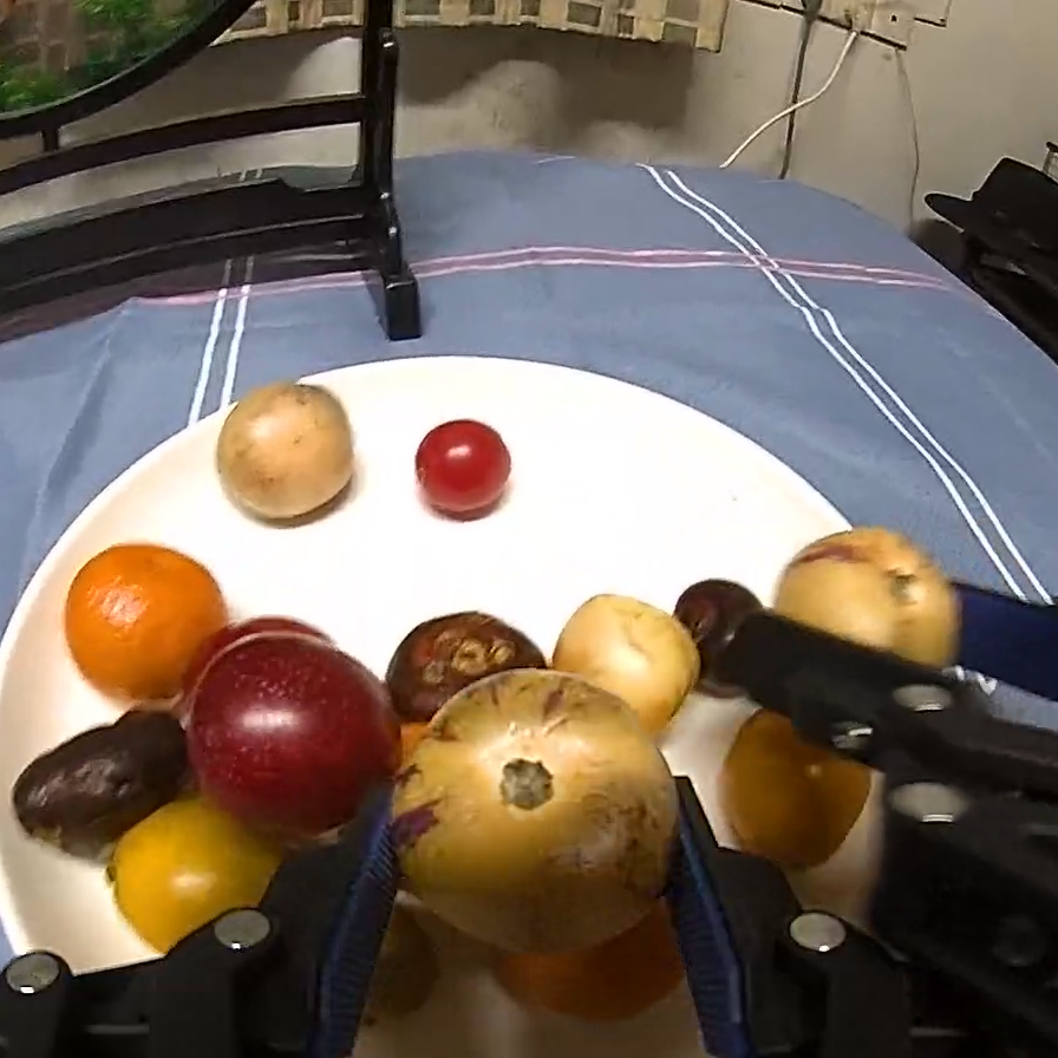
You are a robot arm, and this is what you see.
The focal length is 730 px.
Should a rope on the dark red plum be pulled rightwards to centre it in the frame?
yes
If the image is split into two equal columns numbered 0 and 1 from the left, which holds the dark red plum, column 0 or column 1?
column 0
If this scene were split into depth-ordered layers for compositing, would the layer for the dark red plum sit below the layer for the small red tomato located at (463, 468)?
no
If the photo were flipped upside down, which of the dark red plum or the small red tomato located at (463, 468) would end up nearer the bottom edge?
the small red tomato
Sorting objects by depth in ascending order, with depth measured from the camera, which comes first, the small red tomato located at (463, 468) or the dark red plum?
the dark red plum
